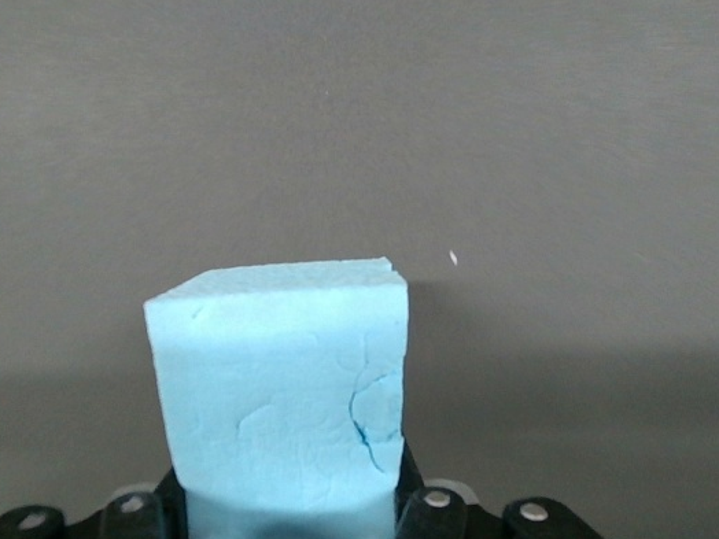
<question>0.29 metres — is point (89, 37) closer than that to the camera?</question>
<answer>Yep.</answer>
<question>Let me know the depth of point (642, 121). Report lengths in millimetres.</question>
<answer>207</answer>
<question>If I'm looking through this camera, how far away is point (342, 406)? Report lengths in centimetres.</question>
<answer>12.0</answer>
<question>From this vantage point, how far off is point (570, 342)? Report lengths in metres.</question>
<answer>0.212</answer>
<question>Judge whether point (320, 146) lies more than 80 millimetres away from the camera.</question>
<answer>Yep.</answer>
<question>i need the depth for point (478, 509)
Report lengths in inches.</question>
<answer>4.7</answer>
